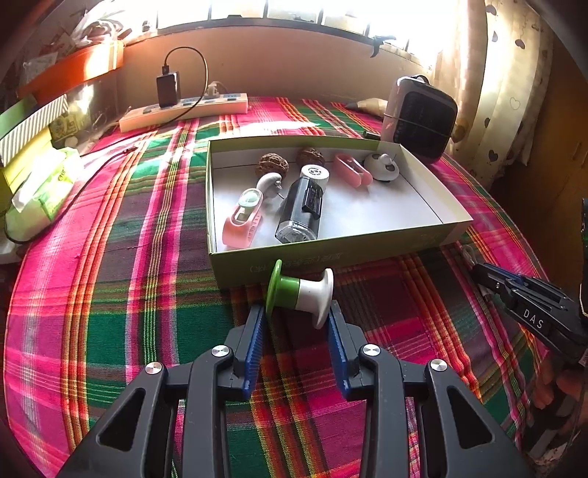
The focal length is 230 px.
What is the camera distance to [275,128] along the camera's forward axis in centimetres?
30.7

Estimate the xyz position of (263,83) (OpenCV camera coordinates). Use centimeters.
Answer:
(-7.7, -42.2, 45.8)

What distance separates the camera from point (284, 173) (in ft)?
0.657

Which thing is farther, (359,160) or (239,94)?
(239,94)

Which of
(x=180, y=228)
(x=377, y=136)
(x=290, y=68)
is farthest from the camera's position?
(x=290, y=68)

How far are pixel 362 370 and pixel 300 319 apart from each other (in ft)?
0.218

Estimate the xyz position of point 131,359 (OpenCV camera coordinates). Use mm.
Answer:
(-99, 67, 100)

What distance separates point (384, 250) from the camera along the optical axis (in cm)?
15.9

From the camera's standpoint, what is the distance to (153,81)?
365mm

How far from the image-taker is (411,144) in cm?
29.1

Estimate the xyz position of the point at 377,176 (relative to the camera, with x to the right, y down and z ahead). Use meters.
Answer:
(0.096, -0.085, 0.240)

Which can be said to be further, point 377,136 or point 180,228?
point 377,136

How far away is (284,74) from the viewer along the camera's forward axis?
0.452m

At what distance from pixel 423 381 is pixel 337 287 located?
0.094 metres

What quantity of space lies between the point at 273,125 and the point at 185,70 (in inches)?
13.72

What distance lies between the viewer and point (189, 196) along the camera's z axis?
0.192 metres

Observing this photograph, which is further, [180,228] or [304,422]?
[180,228]

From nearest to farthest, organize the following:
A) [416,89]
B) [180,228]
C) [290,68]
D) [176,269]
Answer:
[176,269]
[180,228]
[416,89]
[290,68]

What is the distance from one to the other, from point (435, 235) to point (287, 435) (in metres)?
0.185

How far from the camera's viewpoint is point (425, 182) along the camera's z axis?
232 millimetres

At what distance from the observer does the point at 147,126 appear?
30.4 cm

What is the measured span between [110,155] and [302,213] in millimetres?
316

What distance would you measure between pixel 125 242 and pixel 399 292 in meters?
0.223
